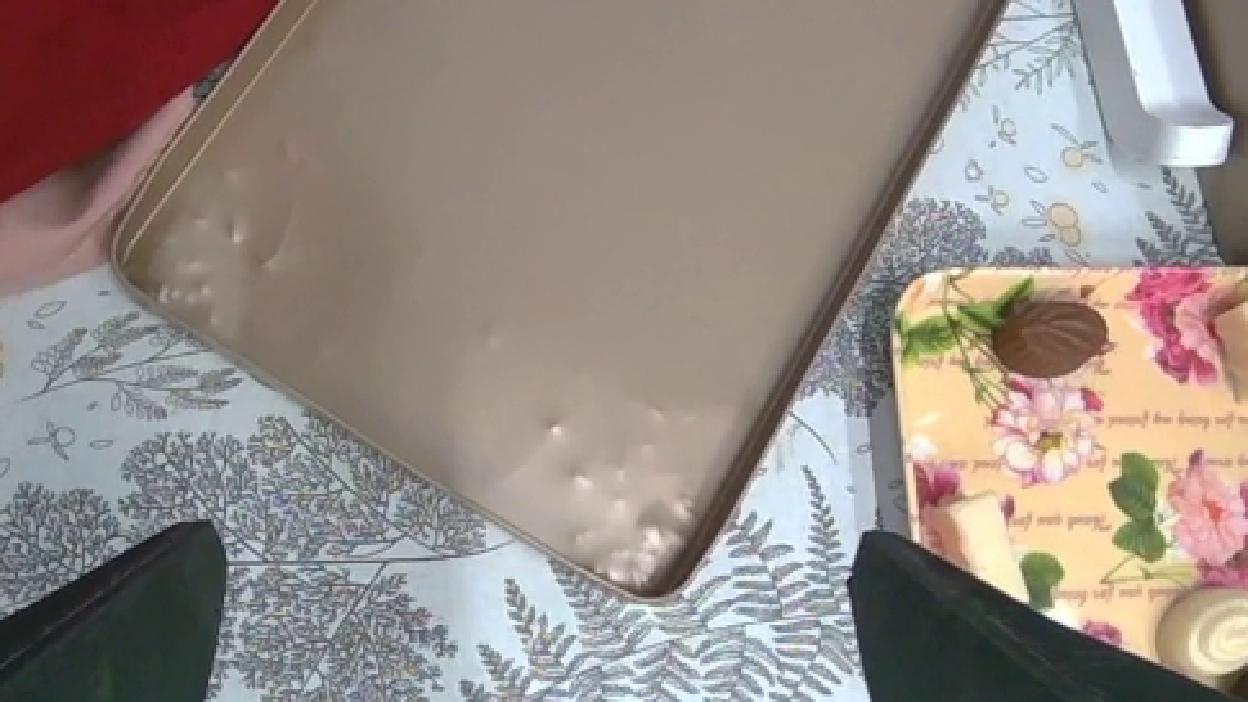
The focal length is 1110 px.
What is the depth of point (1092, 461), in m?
0.371
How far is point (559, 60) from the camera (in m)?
0.373
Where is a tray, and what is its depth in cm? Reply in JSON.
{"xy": [1118, 448], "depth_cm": 37.4}
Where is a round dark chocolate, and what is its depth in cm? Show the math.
Location: (1048, 335)
Opposite edges: (991, 339), (1107, 339)
Size in pixels = 1107 - 991 = 116 px
True size ≈ 3.7 cm
Distance = focal length * true size / size in pixels = 1110 * 3.7 / 116 = 35.4 cm
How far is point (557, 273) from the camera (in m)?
0.358
